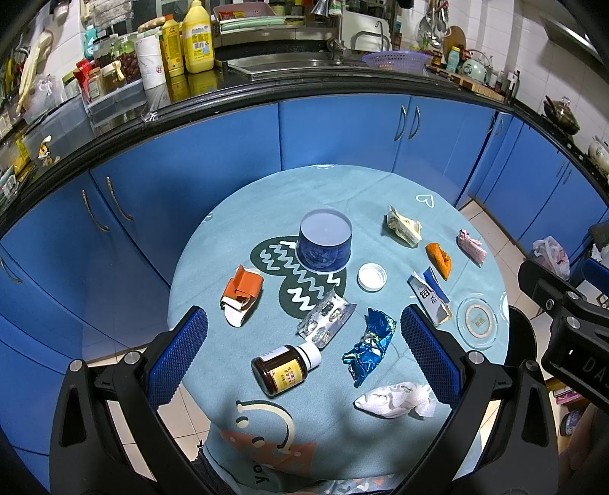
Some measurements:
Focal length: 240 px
Question: Quick one: depth of the blue round tin?
Answer: Approximately 29.5 cm.

Question: Quick one: depth of the white tissue?
Answer: Approximately 19.8 cm.

Question: Quick one: depth of the teal cloth?
Answer: Approximately 40.6 cm.

Question: would the blue round tin be more than 16 cm across
Write 1 for yes and 0 for no.
Answer: 0

